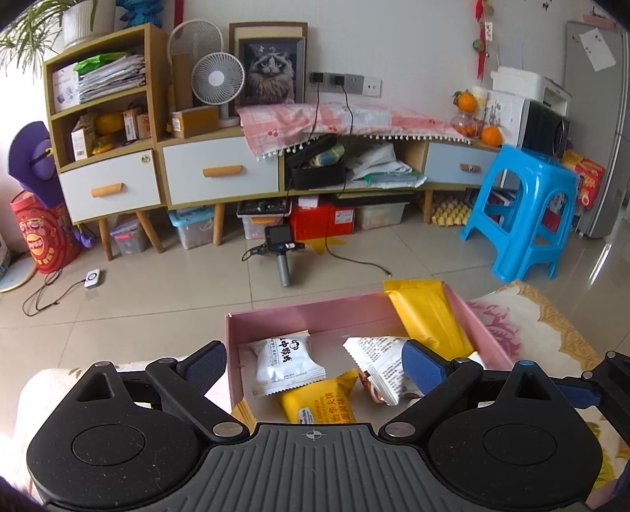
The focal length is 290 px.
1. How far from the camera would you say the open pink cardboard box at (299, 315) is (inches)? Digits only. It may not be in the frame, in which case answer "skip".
12
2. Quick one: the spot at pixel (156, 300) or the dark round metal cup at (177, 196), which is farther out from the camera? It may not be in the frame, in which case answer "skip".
skip
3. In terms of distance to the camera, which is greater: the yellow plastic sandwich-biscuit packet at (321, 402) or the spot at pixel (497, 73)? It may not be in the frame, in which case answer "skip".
spot at pixel (497, 73)
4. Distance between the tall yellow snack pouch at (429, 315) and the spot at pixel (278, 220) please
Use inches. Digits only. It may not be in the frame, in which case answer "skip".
32
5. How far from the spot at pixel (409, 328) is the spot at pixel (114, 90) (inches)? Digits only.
37
